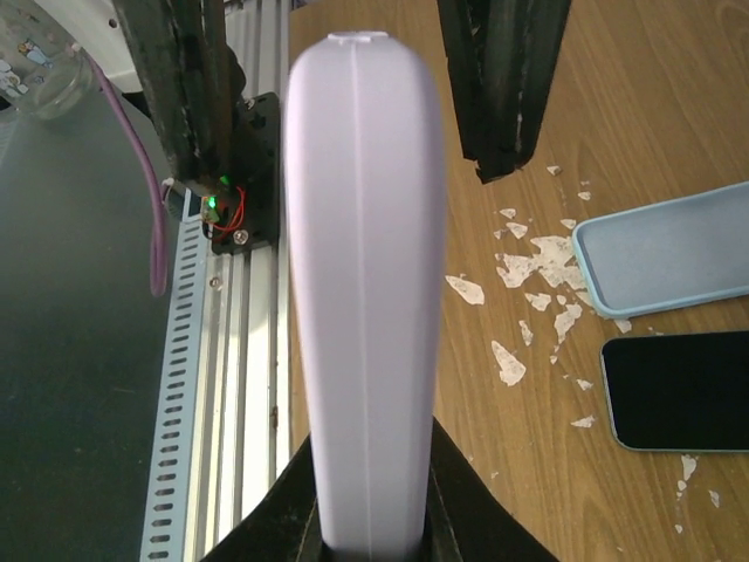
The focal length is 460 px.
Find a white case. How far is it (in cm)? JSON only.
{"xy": [363, 134], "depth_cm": 3.5}
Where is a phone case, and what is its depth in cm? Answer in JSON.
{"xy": [672, 254], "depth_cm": 31.2}
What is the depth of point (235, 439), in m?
0.367
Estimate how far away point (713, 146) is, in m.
0.338
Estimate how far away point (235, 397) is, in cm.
38.3
